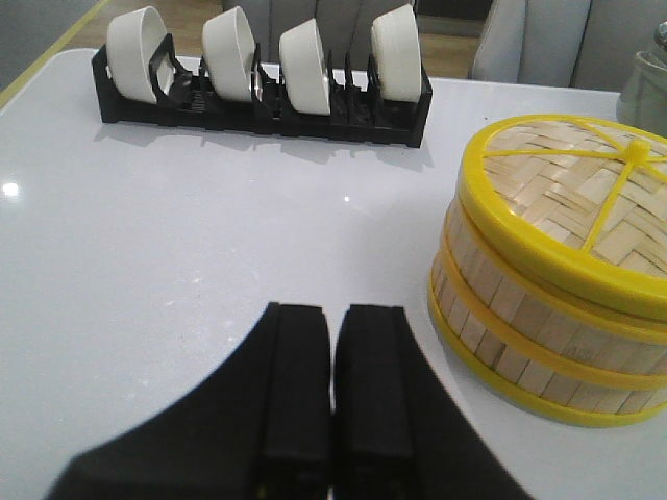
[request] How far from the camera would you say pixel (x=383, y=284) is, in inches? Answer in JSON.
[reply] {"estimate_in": 18.6}
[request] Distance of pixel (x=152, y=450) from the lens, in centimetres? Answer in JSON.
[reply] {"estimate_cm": 6.7}
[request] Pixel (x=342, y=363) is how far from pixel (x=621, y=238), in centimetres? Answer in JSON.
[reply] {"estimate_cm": 27.4}
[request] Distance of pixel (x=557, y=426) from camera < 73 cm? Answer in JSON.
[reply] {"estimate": true}
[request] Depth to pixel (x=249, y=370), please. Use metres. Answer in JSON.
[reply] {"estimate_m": 0.089}
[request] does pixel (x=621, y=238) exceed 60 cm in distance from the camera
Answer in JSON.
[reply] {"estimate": false}
